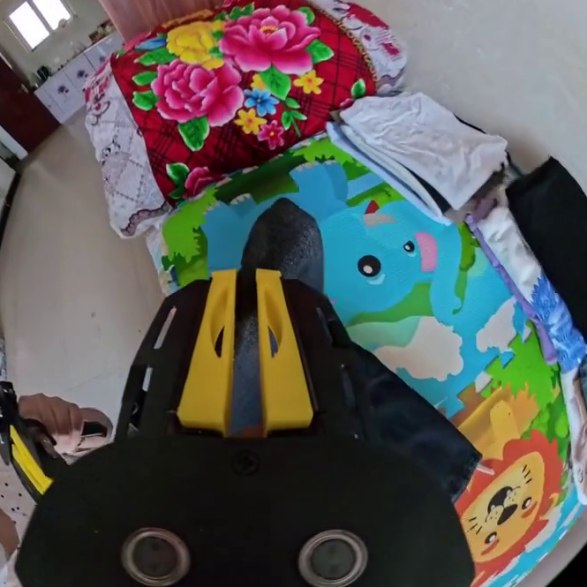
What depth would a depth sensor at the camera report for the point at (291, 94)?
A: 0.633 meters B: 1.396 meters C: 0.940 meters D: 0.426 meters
A
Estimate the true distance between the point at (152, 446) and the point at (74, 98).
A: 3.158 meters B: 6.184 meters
B
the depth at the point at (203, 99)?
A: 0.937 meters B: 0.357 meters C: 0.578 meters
C
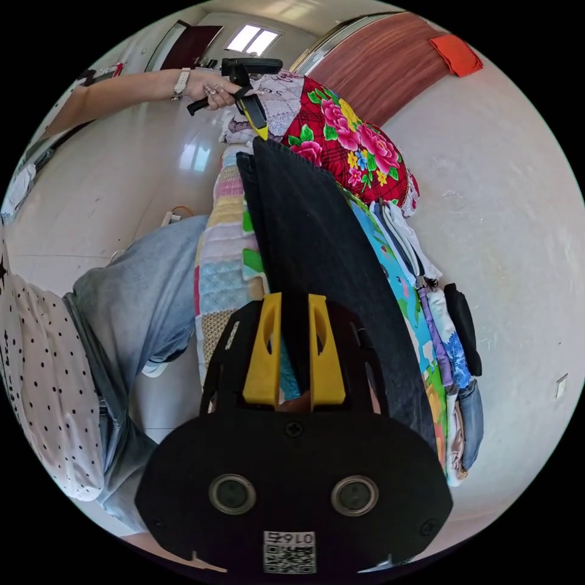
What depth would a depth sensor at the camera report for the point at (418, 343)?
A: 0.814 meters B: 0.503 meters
B
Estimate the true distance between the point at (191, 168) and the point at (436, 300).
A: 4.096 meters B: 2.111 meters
B
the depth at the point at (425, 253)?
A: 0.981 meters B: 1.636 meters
A
